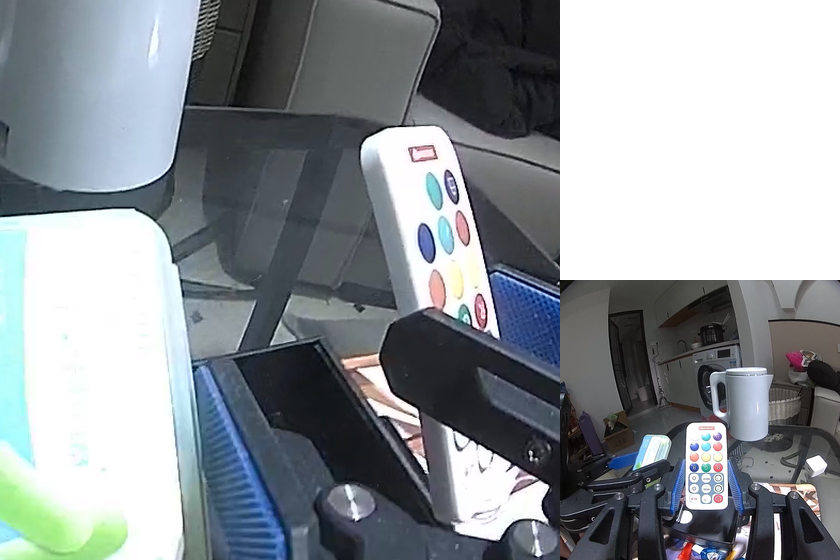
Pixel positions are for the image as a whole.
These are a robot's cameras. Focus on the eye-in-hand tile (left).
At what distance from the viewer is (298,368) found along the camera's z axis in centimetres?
24.9

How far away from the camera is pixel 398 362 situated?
0.427ft

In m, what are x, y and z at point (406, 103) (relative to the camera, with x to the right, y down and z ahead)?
(0.194, -0.245, 0.924)

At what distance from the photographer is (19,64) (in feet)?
1.200

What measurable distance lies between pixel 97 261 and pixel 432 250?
6.8 centimetres

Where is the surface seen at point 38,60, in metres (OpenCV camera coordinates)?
(-0.143, -0.134, 0.362)

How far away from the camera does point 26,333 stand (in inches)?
4.19

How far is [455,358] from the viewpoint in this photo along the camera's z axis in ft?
0.401

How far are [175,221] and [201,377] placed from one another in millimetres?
308

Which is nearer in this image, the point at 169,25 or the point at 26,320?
the point at 26,320

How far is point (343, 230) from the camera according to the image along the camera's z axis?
470mm

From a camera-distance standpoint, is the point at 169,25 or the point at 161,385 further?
the point at 169,25

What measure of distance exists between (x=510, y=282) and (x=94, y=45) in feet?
0.964

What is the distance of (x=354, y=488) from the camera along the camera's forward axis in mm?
90

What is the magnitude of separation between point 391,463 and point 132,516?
13.3 cm

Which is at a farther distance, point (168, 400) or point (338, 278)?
point (338, 278)

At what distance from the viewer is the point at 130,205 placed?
416 mm

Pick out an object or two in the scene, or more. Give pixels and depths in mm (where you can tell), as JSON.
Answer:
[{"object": "clear earplug box", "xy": [49, 433]}, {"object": "white kettle", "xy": [71, 5], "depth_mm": 342}]
